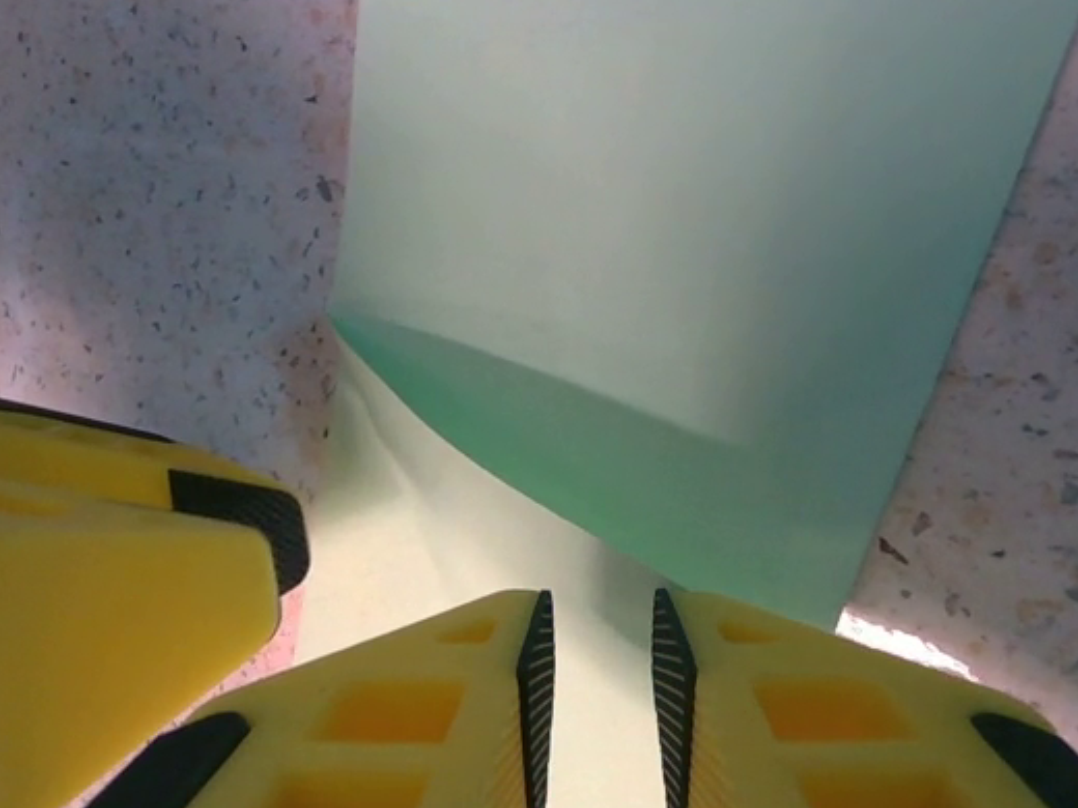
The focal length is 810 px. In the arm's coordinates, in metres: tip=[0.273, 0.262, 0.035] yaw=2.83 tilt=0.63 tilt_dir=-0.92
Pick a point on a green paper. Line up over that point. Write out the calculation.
Green paper: at (701, 83)
Going straight down, the gripper lands at: (699, 552)
Error right in the picture ≈ 0.001 m
Error up in the picture ≈ 0.065 m
Picture right, in the arm's axes = (cos(yaw), sin(yaw)) = (cos(2.83), sin(2.83)) = (-0.952, 0.307)
Picture up, in the arm's axes = (-sin(yaw), cos(yaw)) = (-0.307, -0.952)
Move = error right · picture right + error up · picture up = 0.001 · (-0.952, 0.307) + 0.065 · (-0.307, -0.952) = (-0.021, -0.062) m
Target = tip + move = (0.273, 0.262) + (-0.021, -0.062) = (0.252, 0.200) m
Length of the move = √((-0.021)² + (-0.062)²) = 0.065 m
Lined up already (within 0.02 m)? 0.065 ≥ 0.02, so no
